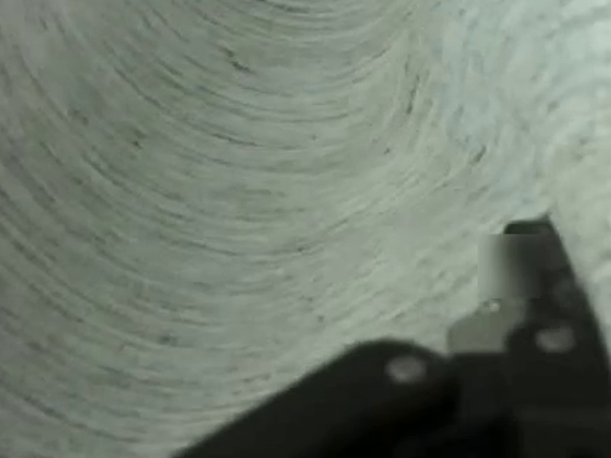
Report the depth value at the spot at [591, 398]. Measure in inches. 4 in
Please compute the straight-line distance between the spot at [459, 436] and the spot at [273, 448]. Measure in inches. 1 in
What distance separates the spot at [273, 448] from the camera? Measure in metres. 0.11 m
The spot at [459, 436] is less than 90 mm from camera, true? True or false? false
